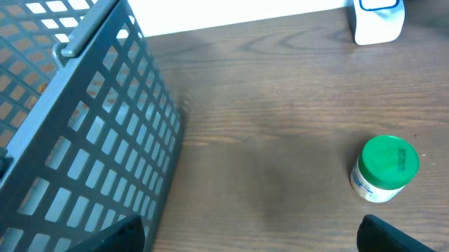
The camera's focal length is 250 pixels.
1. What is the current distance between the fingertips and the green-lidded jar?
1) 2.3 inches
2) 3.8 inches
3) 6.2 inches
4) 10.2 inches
4) 10.2 inches
